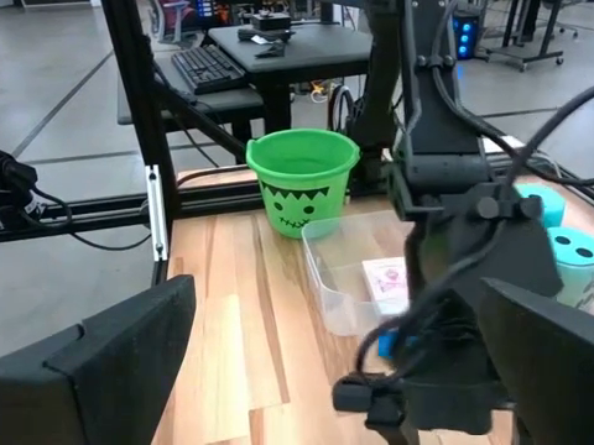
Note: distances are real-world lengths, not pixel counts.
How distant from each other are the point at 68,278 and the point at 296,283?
171.2 centimetres

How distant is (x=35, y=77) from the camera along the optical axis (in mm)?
4565

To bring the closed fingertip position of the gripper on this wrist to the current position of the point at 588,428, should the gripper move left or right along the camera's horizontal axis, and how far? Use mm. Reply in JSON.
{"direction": "right", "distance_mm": 41}

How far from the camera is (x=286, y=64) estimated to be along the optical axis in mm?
1024

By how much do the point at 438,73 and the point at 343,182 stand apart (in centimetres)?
27.0

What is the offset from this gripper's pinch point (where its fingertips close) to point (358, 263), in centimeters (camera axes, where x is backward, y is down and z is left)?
(-48.4, 4.2, -7.9)

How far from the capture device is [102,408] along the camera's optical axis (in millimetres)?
66

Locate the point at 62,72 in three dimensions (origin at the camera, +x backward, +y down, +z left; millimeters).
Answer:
(-4677, -1758, 2742)

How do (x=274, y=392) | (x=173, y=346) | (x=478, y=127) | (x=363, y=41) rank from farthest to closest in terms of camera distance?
(x=363, y=41) > (x=274, y=392) > (x=478, y=127) > (x=173, y=346)

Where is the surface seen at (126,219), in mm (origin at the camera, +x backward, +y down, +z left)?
(-691, -5, 293)

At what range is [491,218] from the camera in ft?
0.749

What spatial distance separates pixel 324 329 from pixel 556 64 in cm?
555.7

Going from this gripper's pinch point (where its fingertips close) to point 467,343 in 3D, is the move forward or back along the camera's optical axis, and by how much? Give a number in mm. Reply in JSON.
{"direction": "forward", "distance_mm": 148}

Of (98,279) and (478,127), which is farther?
(98,279)

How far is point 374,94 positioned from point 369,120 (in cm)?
5.1

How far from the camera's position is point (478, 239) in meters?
0.230

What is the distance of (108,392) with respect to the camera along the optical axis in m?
0.068

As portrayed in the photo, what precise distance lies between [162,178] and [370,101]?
1.158ft

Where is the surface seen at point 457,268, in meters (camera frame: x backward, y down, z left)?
(-0.226, 0.026, -0.091)

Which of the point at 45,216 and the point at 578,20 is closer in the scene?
the point at 45,216

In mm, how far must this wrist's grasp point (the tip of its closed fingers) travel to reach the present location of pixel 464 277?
146

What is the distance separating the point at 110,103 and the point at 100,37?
257.0 cm

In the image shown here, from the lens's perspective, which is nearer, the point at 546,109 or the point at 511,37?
the point at 546,109

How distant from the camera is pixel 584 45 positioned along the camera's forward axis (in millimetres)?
5214

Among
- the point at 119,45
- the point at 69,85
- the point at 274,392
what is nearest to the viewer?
the point at 274,392

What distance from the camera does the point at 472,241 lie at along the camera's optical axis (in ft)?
0.755

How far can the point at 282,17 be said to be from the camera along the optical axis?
120.1 centimetres
